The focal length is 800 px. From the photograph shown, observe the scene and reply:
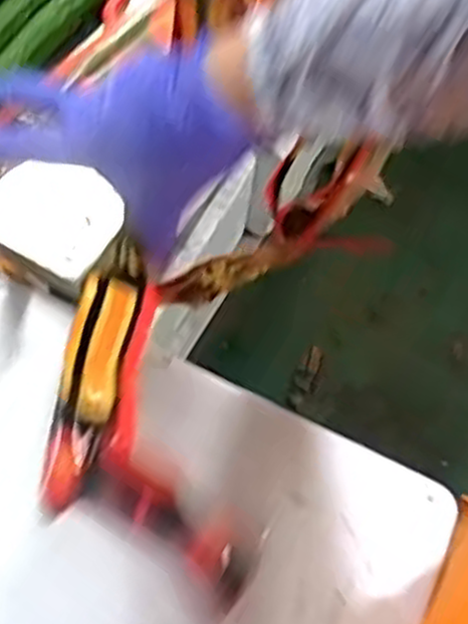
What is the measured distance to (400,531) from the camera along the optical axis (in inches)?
22.33

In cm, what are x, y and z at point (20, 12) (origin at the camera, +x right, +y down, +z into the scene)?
(-18.3, -25.6, 65.5)

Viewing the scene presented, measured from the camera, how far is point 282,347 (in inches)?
57.05

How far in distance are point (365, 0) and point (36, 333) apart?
1.174 ft

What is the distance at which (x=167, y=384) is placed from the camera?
588 millimetres

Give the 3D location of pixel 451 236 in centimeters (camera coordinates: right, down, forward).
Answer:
(42.3, -15.2, 158.0)

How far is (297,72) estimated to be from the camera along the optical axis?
35.6 cm

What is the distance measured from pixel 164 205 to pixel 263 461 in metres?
0.23

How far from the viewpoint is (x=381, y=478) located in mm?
580

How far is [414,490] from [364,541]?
1.96 inches

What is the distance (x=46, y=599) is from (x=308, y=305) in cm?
101.1

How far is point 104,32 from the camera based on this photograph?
70.0 centimetres

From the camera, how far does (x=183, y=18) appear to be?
17.23 inches

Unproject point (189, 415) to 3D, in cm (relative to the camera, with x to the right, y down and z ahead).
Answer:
(-3.2, 7.2, 58.5)

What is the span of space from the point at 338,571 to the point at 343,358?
36.46 inches

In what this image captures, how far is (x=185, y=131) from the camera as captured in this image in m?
0.39

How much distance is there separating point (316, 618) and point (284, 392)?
0.89 meters

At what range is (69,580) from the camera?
0.54 metres
